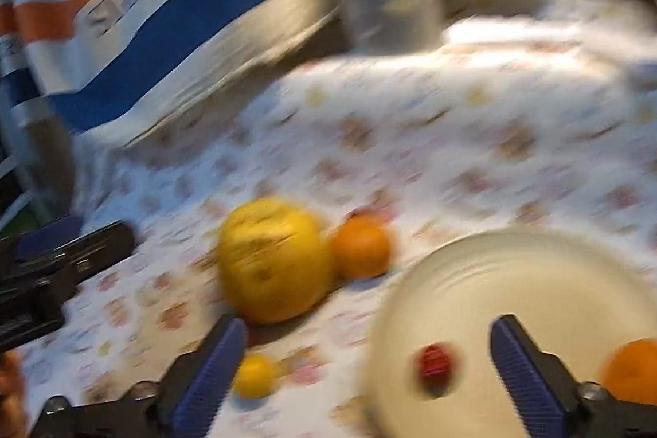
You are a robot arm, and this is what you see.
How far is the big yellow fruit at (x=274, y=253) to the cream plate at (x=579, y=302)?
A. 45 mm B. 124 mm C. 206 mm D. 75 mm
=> C
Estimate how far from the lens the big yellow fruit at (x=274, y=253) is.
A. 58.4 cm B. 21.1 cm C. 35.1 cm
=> B
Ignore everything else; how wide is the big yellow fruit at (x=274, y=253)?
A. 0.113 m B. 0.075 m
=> B
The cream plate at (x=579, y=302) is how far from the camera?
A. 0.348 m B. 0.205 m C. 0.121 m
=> B
